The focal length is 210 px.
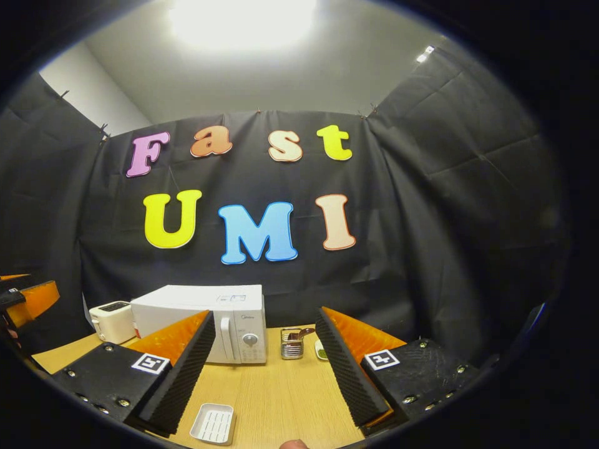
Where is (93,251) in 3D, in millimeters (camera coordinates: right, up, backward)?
(-1120, -169, -651)

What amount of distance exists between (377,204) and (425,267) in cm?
44.2

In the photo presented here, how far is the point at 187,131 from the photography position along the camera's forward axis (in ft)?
2.990

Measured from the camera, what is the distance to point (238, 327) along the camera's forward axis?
1.517ft

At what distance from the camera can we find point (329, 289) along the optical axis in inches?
35.11

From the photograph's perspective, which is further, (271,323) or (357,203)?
(357,203)

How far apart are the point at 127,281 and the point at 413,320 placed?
1510 mm

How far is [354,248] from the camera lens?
94.9cm

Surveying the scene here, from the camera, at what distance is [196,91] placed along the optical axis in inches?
63.78

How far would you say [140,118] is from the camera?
162.1cm

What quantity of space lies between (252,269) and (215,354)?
0.463 metres

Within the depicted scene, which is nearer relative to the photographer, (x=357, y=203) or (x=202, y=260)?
(x=202, y=260)

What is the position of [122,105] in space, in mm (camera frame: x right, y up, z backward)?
(-1995, 1702, -1244)

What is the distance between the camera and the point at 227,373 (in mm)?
394

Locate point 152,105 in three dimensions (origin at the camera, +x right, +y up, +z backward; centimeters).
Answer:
(-172.8, 175.9, -156.5)

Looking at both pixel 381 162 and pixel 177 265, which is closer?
pixel 177 265

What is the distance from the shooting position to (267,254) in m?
0.878

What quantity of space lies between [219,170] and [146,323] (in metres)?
0.834

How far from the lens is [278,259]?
884mm

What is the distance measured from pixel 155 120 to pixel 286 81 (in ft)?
5.967

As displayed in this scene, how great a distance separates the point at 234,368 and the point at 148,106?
299.2 cm
